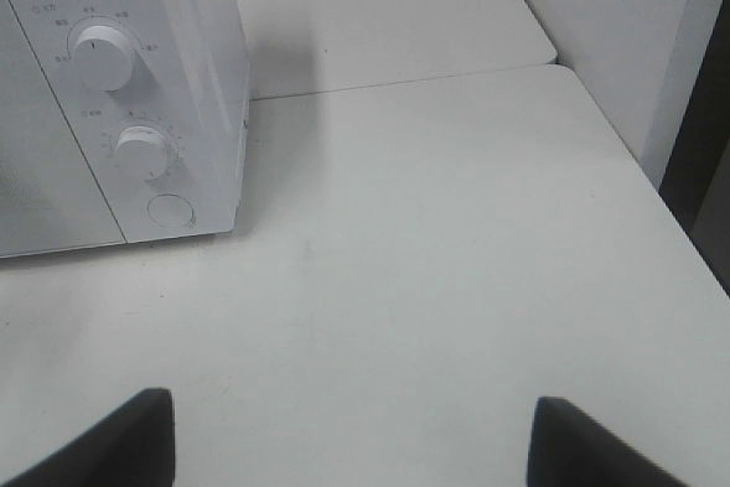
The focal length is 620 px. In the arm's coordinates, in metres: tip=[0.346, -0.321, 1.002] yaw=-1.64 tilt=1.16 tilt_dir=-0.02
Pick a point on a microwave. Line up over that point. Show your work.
Microwave: at (35, 150)
Where the gripper would land: below the image
Offset right in the image ~ -0.239 m
Offset up in the image ~ 0.323 m
Image right, in the arm's axes = (cos(yaw), sin(yaw)) = (cos(-1.64), sin(-1.64)) = (-0.069, -0.998)
Image up, in the arm's axes = (-sin(yaw), cos(yaw)) = (0.998, -0.069)
Move = offset right * image right + offset up * image up = -0.239 * (-0.069, -0.998) + 0.323 * (0.998, -0.069) = (0.339, 0.216) m
Target = tip + move = (0.346, -0.321) + (0.339, 0.216) = (0.685, -0.105) m
Length of the move = sqrt(0.339**2 + 0.216**2) = 0.402 m
Lined up before the move (within 0.02 m)? 0.402 >= 0.02, so no
